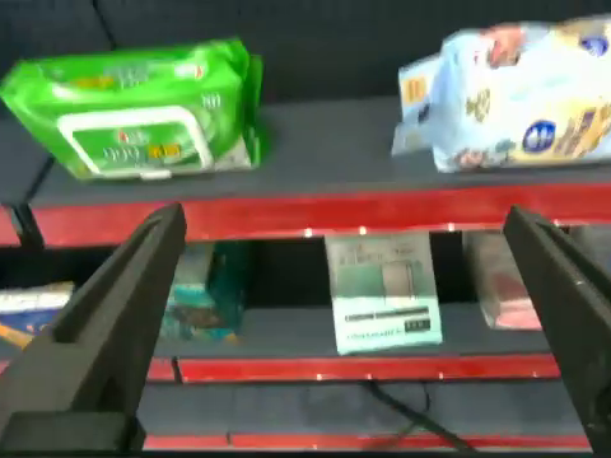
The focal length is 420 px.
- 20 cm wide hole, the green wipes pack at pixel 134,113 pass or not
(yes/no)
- Yes.
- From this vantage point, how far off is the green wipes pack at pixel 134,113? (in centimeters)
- 33.3 cm.
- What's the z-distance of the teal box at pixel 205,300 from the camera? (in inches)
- 23.5 in.
